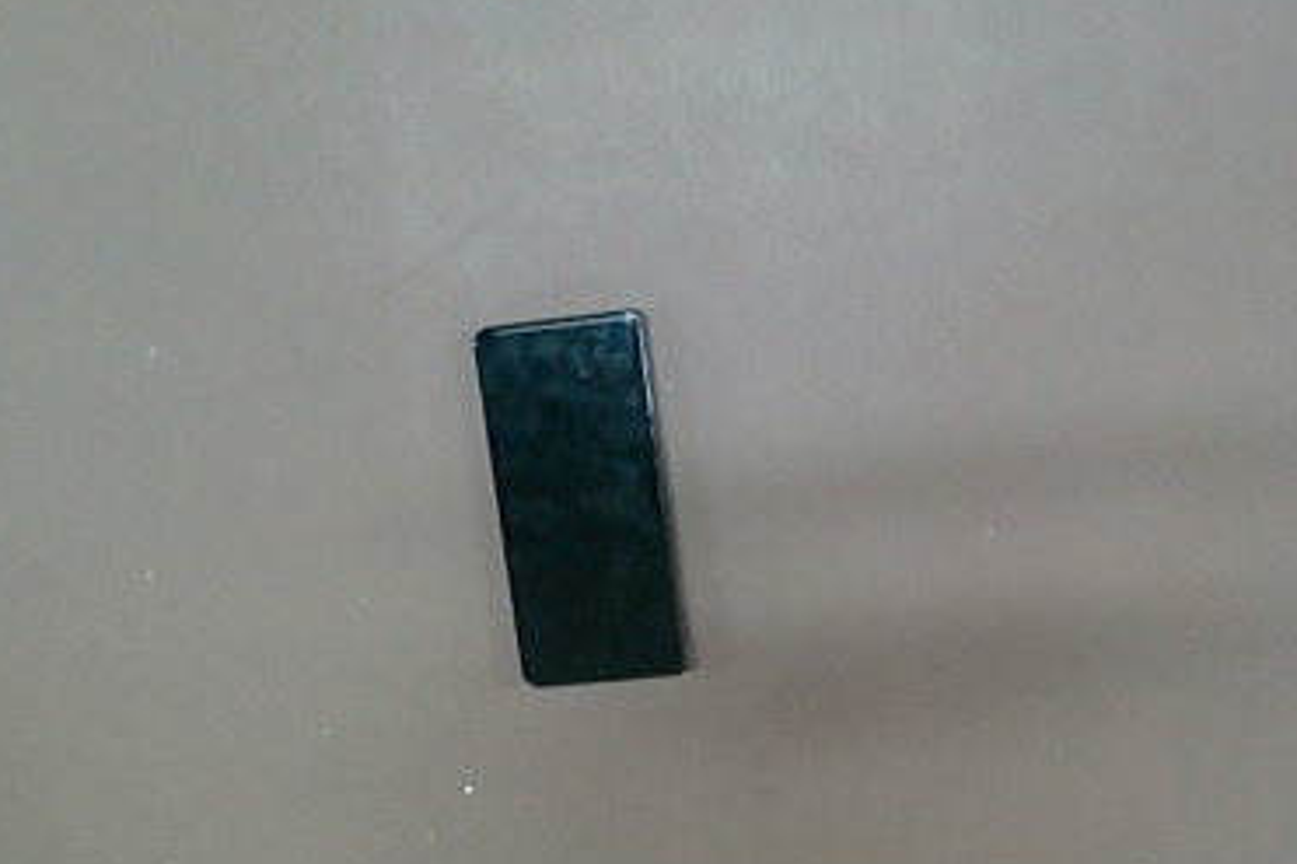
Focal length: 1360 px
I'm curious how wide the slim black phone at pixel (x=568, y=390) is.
0.070 m

